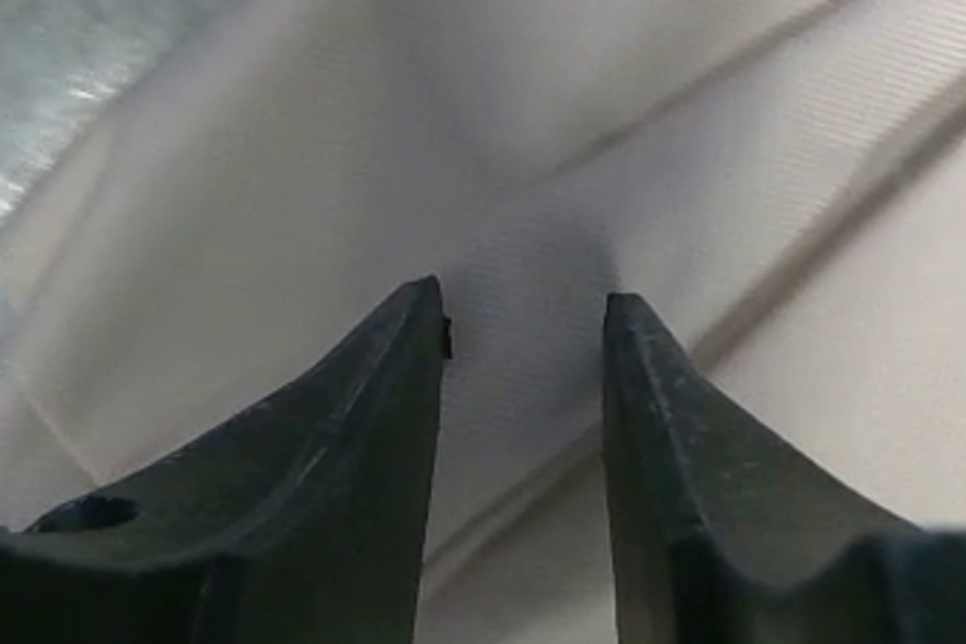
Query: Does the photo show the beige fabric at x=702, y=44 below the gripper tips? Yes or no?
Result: No
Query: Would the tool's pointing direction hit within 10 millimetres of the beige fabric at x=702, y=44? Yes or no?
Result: No
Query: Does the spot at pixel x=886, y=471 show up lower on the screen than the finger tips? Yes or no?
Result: Yes
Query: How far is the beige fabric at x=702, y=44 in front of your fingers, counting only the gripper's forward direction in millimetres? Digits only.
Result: 32
